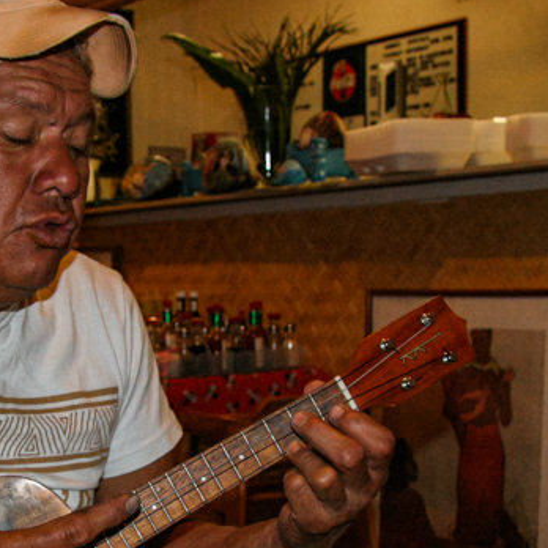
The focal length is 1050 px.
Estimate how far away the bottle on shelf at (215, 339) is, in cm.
361.1
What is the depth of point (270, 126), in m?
3.545
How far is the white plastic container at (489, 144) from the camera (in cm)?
289.6
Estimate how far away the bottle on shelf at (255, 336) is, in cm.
356.4
